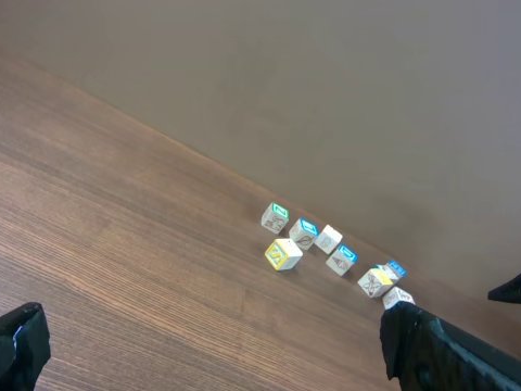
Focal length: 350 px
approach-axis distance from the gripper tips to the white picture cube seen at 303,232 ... 0.368 m
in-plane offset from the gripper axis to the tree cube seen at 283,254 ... 0.077 m to the right, then 0.187 m down
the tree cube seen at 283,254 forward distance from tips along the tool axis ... 0.294 m
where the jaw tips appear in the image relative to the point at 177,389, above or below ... above
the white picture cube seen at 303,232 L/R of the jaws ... right
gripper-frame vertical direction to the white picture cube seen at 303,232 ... down
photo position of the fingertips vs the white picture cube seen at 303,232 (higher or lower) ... lower
